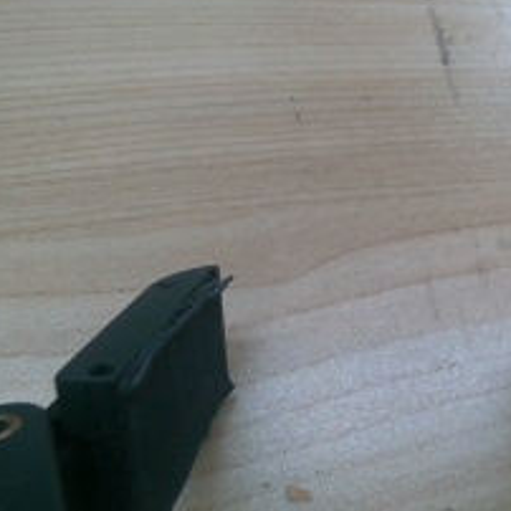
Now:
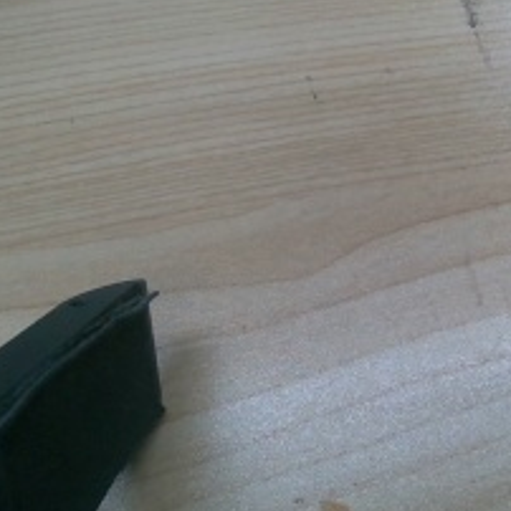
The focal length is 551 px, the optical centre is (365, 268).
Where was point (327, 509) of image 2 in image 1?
[292, 494]
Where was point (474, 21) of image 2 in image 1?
[446, 59]
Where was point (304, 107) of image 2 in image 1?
[287, 125]
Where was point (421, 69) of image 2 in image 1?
[396, 99]
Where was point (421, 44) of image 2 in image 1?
[397, 76]
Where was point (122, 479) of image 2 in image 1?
hidden
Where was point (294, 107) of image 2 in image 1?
[278, 125]
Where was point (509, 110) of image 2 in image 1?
[473, 144]
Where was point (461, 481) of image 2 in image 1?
[411, 474]
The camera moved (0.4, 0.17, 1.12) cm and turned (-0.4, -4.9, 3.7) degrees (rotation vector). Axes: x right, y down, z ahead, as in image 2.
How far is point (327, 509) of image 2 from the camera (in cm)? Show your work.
In image 1: (292, 494)
Lens distortion: small
Corrected for the turn = (292, 494) rotated by (0.4, 4.9, -3.7) degrees = (354, 491)
Parallax in x = 354 - 327 = 27 px
Pixels from centre = 354 - 365 = -11 px
Depth = (focal length · move right - pixels from centre · move ahead) / parallax = (551 · 0.4 - (-11) · 1.12) / 27 = (220.4 - (-12.32)) / 27 = 232.72 / 27 = 8.6 cm
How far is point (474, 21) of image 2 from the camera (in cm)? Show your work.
In image 1: (446, 59)
Lens distortion: small
Corrected for the turn = (446, 59) rotated by (0.4, 4.9, -3.7) degrees = (481, 45)
Parallax in y = 45 - 21 = 24 px
Pixels from centre = 45 - 268 = -223 px
Depth = (focal length · move down - pixels from centre · move ahead) / parallax = (551 · 0.17 - (-223) · 1.12) / 24 = (93.67 - (-249.76)) / 24 = 343.43 / 24 = 14.3 cm
